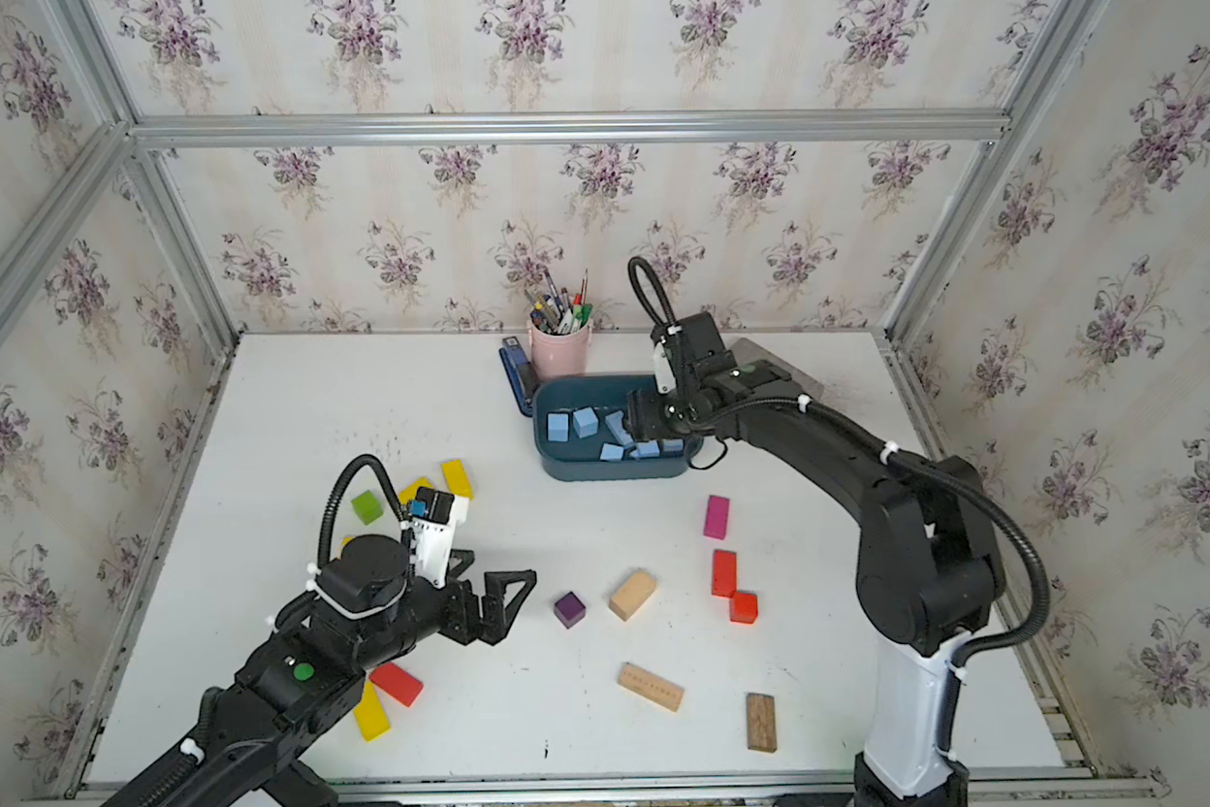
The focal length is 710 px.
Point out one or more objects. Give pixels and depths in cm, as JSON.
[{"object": "red square block", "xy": [744, 606], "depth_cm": 90.2}, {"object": "dark brown wood block", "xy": [760, 708], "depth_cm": 82.6}, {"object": "pink pen cup", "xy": [552, 356], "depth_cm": 113.2}, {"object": "magenta block", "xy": [716, 510], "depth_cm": 100.2}, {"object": "red long block", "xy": [723, 561], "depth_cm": 95.9}, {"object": "pens in cup", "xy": [557, 314], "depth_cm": 112.5}]
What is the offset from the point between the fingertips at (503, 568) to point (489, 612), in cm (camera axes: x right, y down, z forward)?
-0.8, 1.8, -9.9
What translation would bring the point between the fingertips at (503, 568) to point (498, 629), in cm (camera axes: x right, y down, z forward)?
0.1, 3.5, -9.7
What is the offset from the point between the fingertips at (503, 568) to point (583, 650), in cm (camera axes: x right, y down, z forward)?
9.2, 12.8, 11.1
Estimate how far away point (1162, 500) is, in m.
0.776
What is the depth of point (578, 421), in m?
1.069
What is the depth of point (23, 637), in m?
0.786
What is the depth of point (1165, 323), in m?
0.773
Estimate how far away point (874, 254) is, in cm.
116.2
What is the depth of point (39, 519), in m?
0.814
